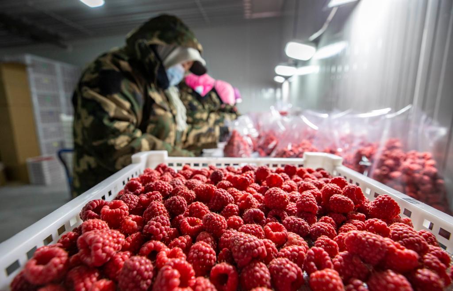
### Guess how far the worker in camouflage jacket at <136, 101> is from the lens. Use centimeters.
118.1 cm.

